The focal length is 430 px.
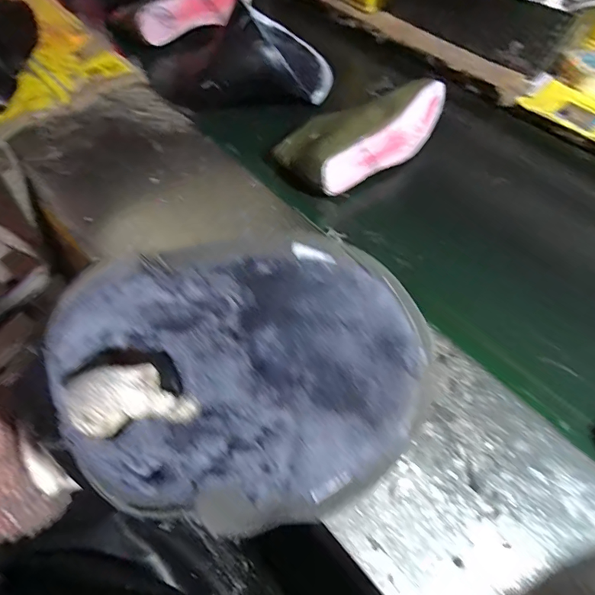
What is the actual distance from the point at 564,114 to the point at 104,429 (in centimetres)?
78.9

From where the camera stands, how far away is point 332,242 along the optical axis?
12.21 inches

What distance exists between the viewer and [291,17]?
3.404 ft

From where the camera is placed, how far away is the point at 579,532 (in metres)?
0.349

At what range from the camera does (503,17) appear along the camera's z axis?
71.9 centimetres

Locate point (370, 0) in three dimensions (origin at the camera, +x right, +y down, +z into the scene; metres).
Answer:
(0.140, -0.573, 0.830)

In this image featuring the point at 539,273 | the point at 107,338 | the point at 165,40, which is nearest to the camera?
the point at 107,338

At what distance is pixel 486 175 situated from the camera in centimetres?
63.2

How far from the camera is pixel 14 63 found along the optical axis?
67.7 cm

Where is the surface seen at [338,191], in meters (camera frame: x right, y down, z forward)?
(0.054, -0.141, 0.572)

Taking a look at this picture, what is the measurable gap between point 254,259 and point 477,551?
28.2 centimetres

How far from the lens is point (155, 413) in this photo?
31.1cm

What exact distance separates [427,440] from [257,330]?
189 mm

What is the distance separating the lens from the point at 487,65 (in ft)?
2.460

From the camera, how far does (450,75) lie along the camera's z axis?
0.766 metres

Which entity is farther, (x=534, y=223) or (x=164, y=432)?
(x=534, y=223)

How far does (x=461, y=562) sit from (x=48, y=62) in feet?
2.684

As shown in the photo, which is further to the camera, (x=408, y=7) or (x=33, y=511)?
(x=408, y=7)

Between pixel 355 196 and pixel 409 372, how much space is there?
13.70 inches

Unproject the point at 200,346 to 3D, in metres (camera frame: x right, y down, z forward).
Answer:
(-0.072, 0.037, 0.321)

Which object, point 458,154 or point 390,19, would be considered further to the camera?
point 390,19

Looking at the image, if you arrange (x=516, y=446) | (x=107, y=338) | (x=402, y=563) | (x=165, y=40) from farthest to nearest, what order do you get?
(x=165, y=40) → (x=516, y=446) → (x=402, y=563) → (x=107, y=338)

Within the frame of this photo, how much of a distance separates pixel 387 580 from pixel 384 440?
110 mm
